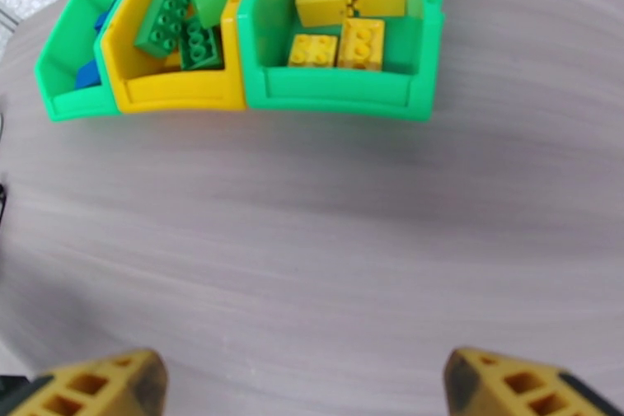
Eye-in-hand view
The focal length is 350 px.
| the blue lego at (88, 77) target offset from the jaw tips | Left 22 centimeters, then up 7 centimeters, then forward 24 centimeters |
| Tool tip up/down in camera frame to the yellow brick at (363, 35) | Up |
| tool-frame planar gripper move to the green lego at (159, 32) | Left 12 centimeters, then up 10 centimeters |
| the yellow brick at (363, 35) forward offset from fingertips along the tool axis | 21 centimeters |
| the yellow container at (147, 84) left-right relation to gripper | Left |
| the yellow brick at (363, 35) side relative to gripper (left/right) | Right |
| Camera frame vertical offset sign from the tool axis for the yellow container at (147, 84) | Up |
